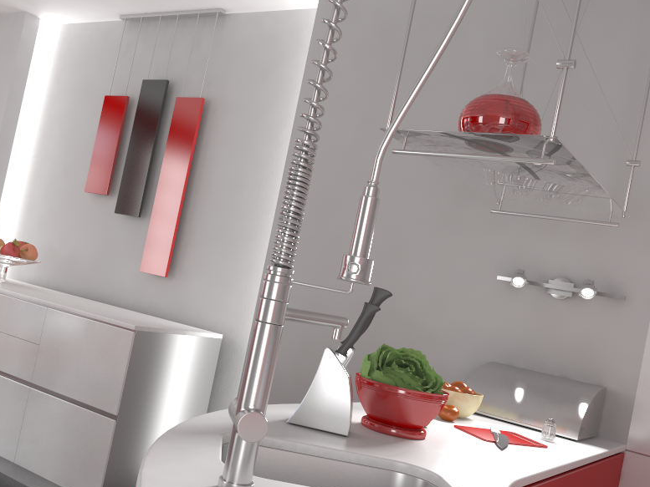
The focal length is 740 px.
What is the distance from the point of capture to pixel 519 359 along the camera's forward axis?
2.78 meters

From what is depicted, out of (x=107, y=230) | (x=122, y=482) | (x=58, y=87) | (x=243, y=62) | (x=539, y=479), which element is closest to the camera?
(x=539, y=479)

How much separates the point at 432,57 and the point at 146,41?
3.82 metres

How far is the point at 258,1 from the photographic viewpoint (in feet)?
12.7

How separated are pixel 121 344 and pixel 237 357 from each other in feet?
2.27

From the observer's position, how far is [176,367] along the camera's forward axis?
3430 mm

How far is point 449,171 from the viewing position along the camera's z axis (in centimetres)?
233

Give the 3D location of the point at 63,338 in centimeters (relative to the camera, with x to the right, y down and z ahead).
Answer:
(-122, 44, 340)

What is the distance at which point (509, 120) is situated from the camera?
188 cm

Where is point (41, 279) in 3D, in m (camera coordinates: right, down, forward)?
(-1.79, 0.23, 4.59)

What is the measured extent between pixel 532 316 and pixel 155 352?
163cm

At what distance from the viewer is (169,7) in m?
4.21

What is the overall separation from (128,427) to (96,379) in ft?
0.84

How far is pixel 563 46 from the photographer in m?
2.90

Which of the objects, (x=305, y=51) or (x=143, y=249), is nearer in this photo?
(x=305, y=51)

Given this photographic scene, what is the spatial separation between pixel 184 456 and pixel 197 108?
124 inches

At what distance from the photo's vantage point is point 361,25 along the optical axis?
11.1ft

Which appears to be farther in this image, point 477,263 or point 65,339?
point 65,339

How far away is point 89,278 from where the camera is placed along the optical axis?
4367mm

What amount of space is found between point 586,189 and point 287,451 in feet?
4.17

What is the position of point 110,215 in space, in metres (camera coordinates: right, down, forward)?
(-1.27, -0.16, 4.36)

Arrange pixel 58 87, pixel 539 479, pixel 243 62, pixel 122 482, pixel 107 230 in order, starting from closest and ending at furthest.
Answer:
pixel 539 479
pixel 122 482
pixel 243 62
pixel 107 230
pixel 58 87

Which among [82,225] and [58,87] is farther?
[58,87]
